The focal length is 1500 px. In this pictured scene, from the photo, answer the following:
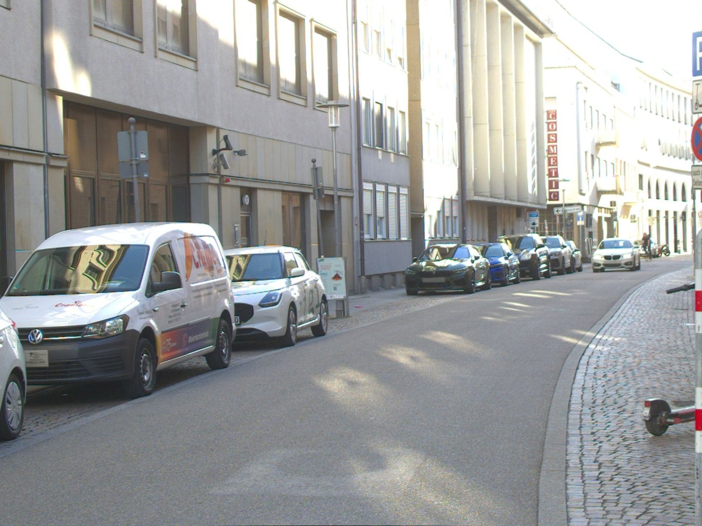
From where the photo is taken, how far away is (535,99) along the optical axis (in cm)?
7205

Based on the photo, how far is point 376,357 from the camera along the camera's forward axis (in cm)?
1908

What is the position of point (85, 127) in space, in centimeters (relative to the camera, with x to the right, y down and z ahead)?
(-438, -222, 2469)

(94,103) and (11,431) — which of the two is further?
(94,103)

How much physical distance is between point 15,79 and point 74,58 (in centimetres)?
221

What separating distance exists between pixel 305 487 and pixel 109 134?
55.8 ft

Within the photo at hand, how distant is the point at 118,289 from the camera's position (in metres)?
15.5

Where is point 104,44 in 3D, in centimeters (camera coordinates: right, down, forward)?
(-395, -349, 2407)

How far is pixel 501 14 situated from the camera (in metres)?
65.1

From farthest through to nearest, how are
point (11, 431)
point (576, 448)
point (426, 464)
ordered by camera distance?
point (11, 431)
point (576, 448)
point (426, 464)

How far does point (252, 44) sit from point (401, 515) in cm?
2476

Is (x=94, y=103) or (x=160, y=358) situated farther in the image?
(x=94, y=103)

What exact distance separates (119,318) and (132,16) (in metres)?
11.8

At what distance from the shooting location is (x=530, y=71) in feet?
236

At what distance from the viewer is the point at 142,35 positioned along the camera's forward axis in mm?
25656

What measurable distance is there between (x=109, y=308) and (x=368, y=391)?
274 cm

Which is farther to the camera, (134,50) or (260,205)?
(260,205)

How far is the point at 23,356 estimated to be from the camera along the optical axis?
1227 cm

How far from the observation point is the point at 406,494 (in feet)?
29.9

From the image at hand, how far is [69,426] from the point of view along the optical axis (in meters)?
13.3

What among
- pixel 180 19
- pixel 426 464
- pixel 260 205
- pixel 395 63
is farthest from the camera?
pixel 395 63

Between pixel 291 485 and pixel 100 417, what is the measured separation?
485 cm

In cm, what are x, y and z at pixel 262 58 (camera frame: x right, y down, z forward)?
(-197, -453, 3349)
